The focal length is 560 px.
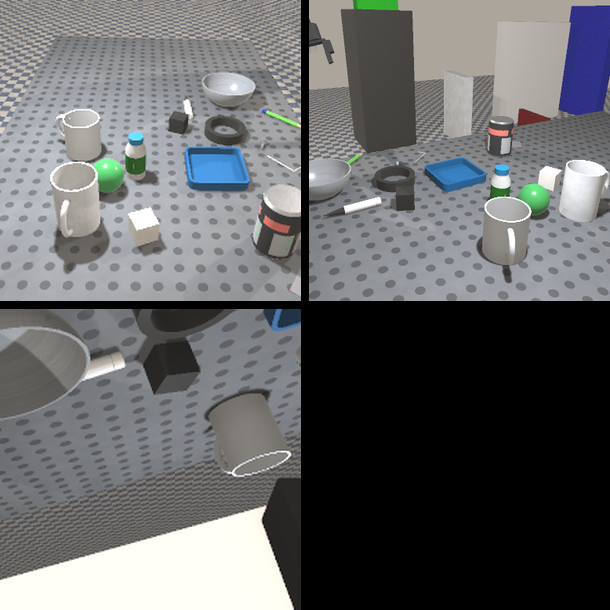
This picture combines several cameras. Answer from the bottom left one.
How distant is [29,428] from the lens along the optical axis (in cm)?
67.7

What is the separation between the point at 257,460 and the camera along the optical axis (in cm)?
84.1

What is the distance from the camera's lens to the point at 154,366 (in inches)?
23.42

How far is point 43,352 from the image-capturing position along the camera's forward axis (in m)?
0.496
